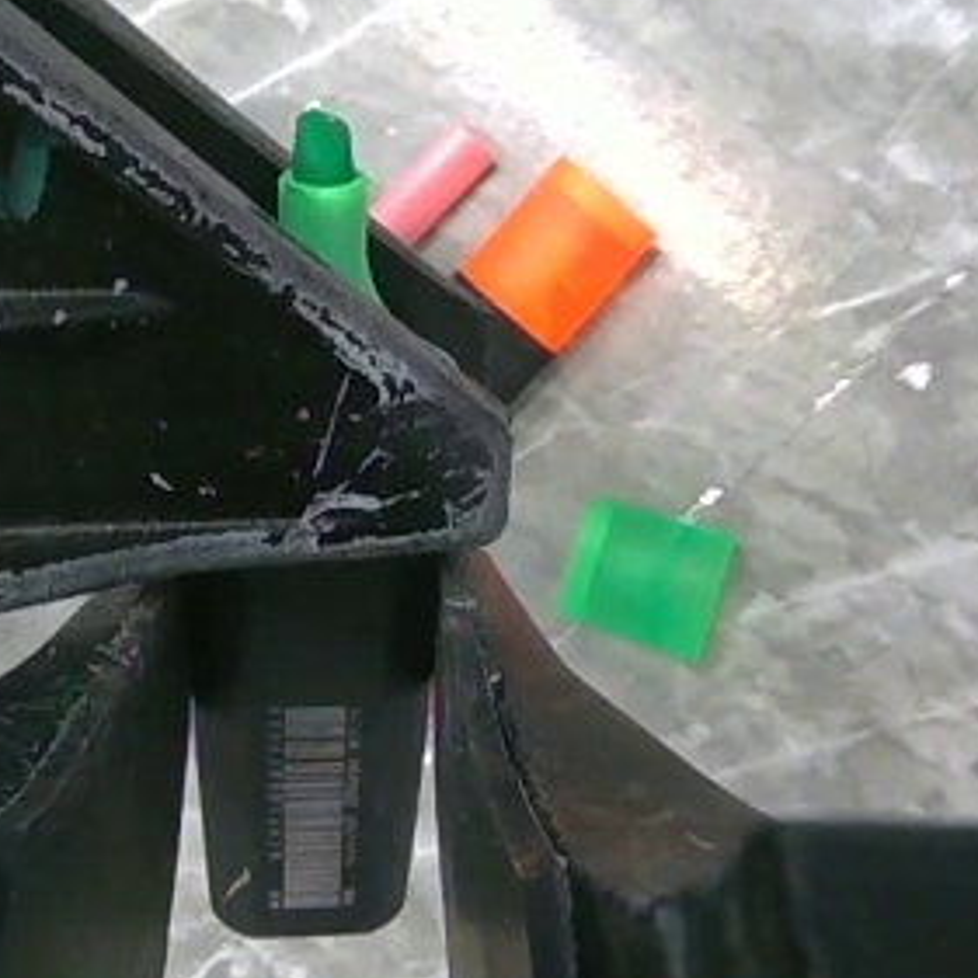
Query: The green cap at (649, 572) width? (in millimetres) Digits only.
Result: 29
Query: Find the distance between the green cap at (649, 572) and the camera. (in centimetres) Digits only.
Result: 27.1
